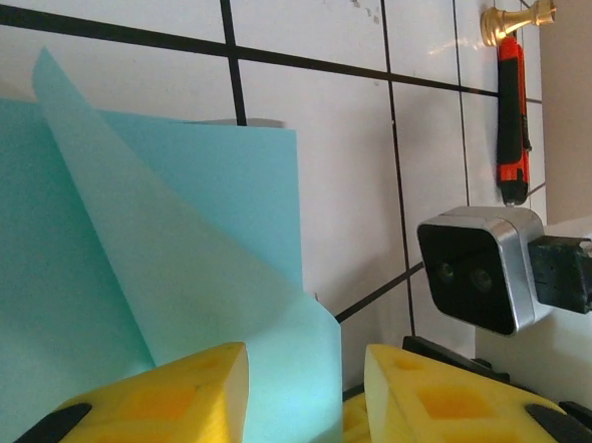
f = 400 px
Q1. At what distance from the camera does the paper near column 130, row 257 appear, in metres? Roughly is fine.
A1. About 0.09 m.

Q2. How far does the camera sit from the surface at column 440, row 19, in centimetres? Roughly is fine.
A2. Close to 24 cm.

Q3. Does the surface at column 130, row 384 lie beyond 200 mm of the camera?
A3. nope

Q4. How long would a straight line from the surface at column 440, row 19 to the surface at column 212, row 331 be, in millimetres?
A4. Just about 235 mm.

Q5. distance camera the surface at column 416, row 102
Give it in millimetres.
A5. The surface at column 416, row 102 sits about 217 mm away.

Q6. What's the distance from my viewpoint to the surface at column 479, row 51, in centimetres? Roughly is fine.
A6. I'd estimate 30 cm.

